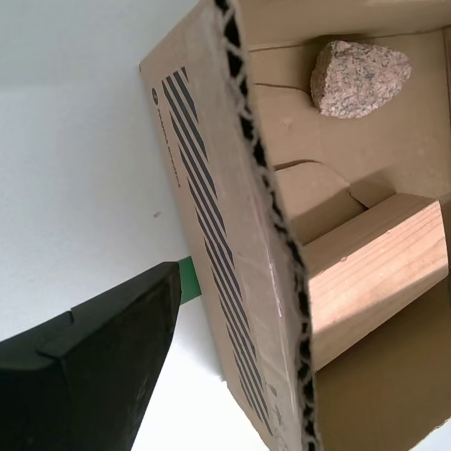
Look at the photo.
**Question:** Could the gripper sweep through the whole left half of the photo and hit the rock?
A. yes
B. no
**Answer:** B.

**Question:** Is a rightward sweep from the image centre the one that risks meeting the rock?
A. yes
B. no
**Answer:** A.

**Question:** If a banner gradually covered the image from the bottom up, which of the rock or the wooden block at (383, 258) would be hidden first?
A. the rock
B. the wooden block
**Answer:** B.

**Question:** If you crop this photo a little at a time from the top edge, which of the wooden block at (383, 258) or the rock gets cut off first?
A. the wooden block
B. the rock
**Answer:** B.

